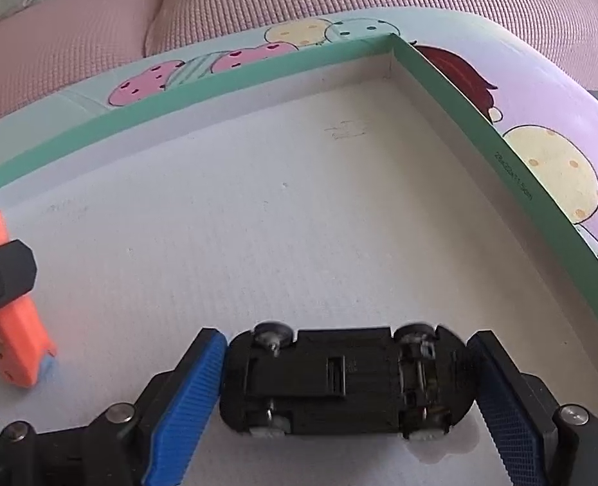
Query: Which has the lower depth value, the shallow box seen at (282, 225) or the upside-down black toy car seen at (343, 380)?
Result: the upside-down black toy car
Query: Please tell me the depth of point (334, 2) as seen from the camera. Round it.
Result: about 35 cm
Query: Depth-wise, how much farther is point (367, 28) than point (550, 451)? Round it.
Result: about 22 cm
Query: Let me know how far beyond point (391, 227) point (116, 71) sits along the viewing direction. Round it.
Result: about 13 cm
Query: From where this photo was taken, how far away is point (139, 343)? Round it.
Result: about 15 cm
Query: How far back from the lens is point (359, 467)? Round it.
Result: about 12 cm
